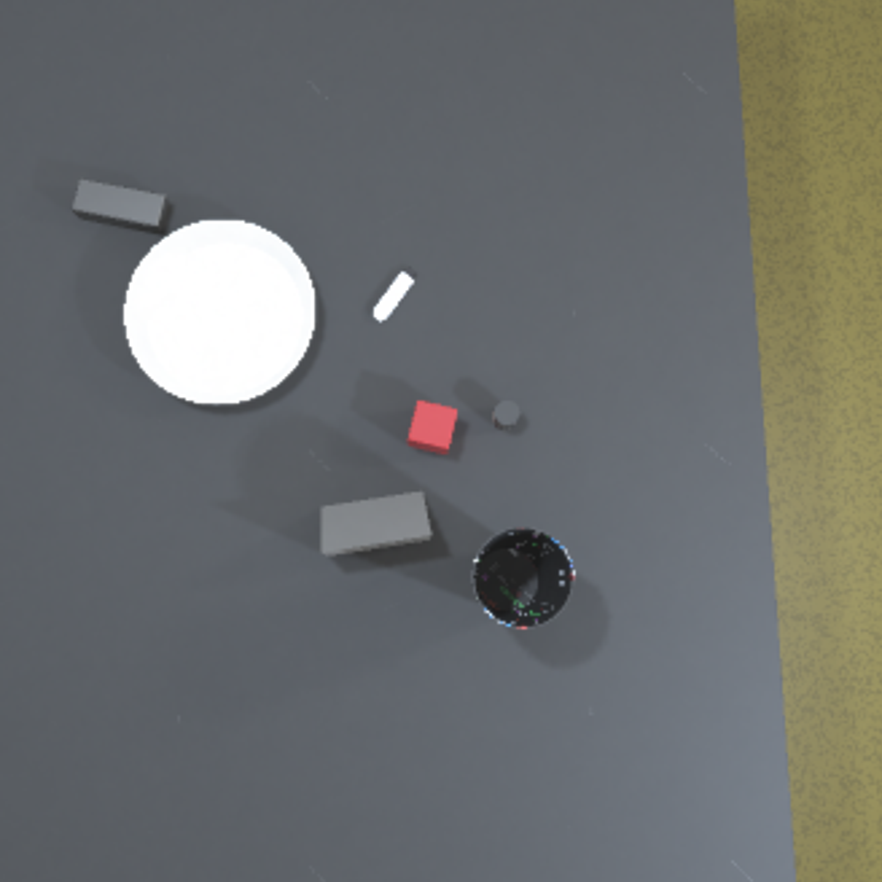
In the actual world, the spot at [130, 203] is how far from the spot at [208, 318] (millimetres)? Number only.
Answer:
108
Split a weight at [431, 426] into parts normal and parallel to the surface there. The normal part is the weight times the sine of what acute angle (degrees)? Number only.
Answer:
89
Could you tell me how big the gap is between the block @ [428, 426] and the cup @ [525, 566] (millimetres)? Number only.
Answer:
77
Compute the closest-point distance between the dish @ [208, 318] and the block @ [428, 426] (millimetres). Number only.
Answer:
94
